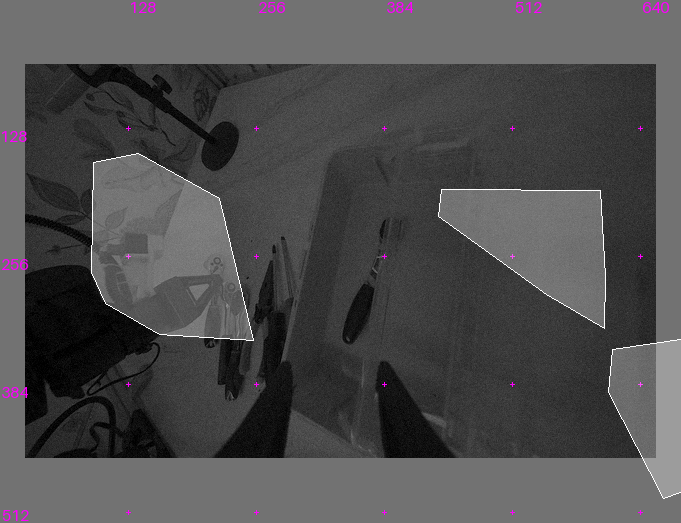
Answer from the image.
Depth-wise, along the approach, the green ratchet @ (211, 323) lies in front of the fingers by 22.8 cm.
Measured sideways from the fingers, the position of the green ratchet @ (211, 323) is 20.4 cm left.
